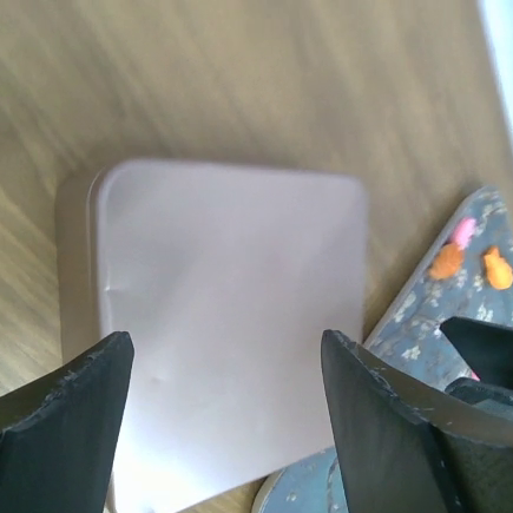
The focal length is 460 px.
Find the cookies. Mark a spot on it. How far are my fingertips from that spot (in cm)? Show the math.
Where the fingertips would meet: pixel (224, 341), depth ~ 14.9 cm
Cookies: pixel (447, 262), depth ~ 44.6 cm
Forward = object depth - fingertip depth = 44.6 - 14.9 = 29.7 cm
Right of the fingertips ~ 21.3 cm
Down from the fingertips ~ -4.1 cm
Distance = sqrt(forward**2 + right**2 + down**2) = sqrt(29.7**2 + 21.3**2 + (-4.1)**2) = 36.8 cm
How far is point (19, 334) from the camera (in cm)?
24.5
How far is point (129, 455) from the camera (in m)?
0.218
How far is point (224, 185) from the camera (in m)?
0.232
